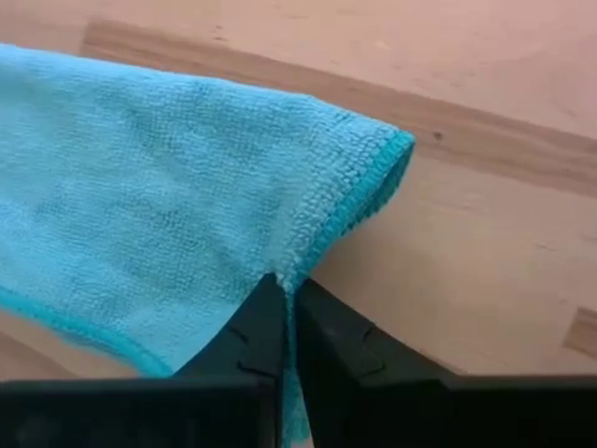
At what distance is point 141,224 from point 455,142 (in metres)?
0.10

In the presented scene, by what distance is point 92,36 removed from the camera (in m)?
0.14

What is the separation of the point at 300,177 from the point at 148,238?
0.06m

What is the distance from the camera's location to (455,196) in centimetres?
11.8

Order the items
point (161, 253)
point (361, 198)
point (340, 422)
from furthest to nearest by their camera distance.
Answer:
point (161, 253), point (361, 198), point (340, 422)

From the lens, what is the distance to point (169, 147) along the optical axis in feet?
0.41

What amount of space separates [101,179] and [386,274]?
9.9 cm

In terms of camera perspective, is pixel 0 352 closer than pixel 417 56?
No

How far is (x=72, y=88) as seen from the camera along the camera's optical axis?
13.2cm

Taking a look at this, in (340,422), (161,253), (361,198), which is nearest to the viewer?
(340,422)

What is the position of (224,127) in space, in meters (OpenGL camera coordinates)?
(-0.022, 0.029, -0.119)

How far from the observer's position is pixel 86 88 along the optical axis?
5.15 inches

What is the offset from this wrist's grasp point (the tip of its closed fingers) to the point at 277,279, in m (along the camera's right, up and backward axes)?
(-0.005, 0.005, 0.009)

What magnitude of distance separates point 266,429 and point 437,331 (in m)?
0.09

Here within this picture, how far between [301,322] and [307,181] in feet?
0.12

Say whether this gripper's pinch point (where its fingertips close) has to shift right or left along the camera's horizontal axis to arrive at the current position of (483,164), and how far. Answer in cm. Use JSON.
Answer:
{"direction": "right", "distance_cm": 5.1}

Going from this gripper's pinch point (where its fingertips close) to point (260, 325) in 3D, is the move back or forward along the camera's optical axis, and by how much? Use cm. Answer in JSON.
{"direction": "back", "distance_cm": 3.6}

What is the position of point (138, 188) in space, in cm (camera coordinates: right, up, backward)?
(-5.4, 1.2, -13.1)

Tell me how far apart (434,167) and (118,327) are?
4.44 inches

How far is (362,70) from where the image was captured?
0.12m

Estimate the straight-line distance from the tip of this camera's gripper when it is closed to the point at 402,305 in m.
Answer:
0.03

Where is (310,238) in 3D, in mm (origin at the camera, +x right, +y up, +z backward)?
(3, -4, -103)

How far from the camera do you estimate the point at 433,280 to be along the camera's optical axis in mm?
119

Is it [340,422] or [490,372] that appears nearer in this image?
[340,422]

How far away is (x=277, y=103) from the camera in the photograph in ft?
0.37

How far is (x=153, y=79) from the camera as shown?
0.12 m
